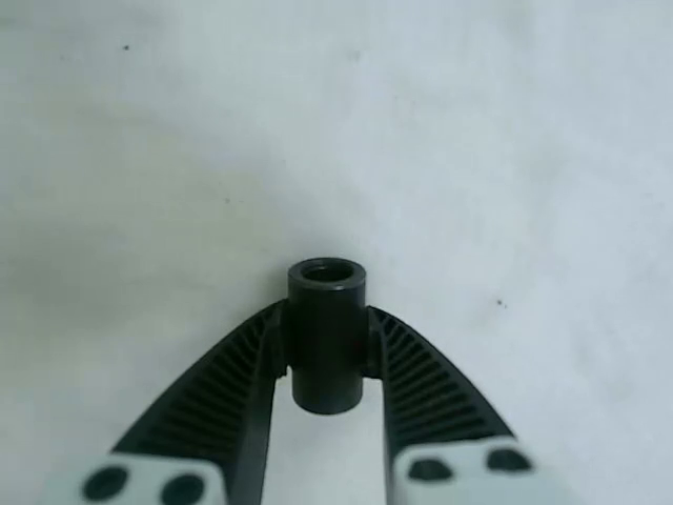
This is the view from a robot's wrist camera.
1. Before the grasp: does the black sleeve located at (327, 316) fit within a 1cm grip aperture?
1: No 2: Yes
1
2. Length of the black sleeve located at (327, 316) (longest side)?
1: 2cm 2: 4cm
2
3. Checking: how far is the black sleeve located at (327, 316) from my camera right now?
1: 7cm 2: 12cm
2
